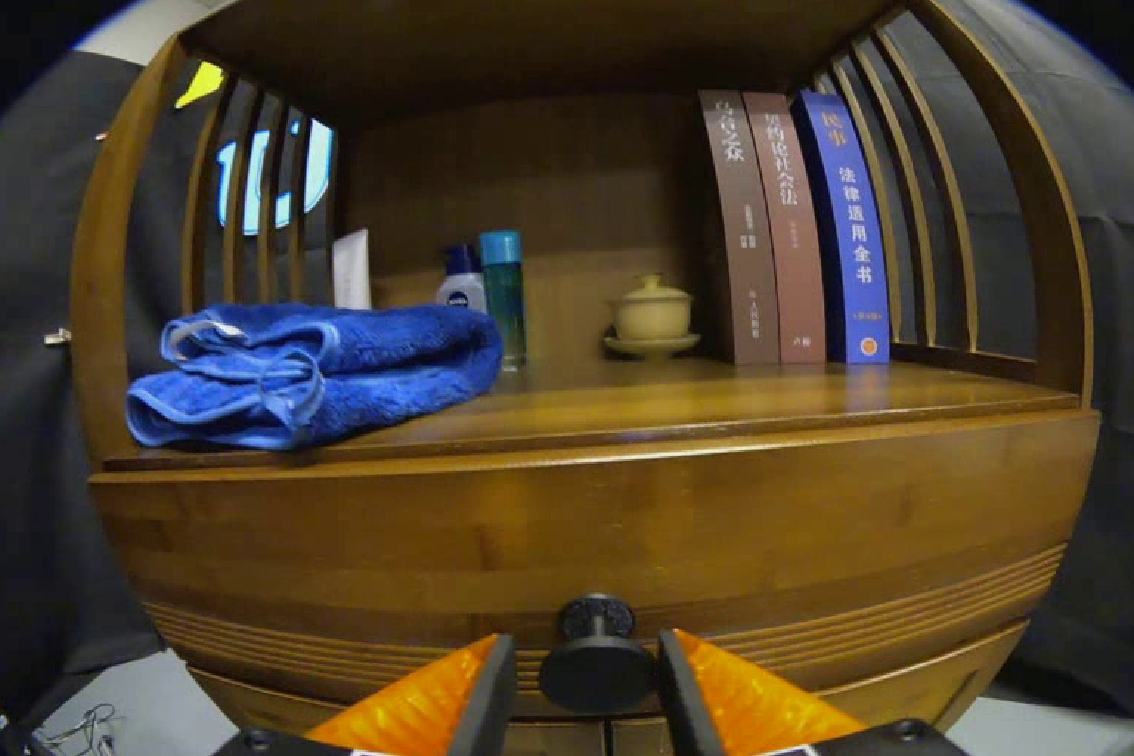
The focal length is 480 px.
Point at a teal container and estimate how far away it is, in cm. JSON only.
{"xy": [498, 245], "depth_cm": 40.3}
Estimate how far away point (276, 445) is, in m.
0.159
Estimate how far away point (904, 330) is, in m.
0.330
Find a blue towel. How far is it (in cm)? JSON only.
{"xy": [301, 375], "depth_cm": 17.1}
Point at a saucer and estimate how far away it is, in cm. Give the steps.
Pixel: (656, 349)
Edges: (607, 346), (693, 346)
Apparent size = 693 − 607 = 86 px
Physical size ≈ 7.6 cm
Distance from the camera = focal length × physical size ÷ apparent size = 480 × 7.6 ÷ 86 = 42.4 cm
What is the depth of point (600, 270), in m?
0.485
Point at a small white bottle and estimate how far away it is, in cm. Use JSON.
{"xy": [459, 290], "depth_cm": 44.1}
